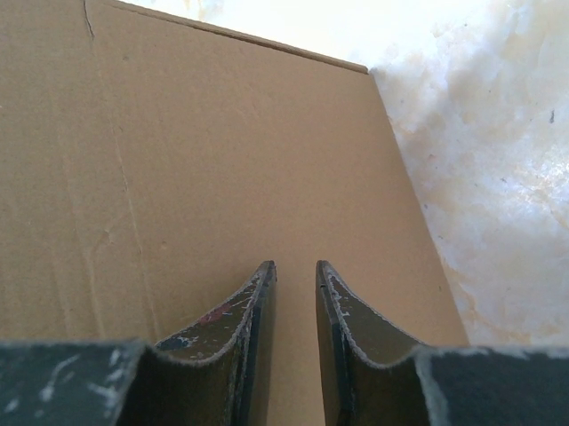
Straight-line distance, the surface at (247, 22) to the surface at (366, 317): 33.5 centimetres.
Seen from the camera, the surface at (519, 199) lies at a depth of 20.5 centimetres.
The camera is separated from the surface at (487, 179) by 21.6 centimetres.
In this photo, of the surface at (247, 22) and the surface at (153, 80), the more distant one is the surface at (247, 22).
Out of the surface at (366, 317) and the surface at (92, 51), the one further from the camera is the surface at (92, 51).
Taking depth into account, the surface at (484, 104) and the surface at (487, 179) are 4.3 centimetres apart.
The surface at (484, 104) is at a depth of 21.4 centimetres.
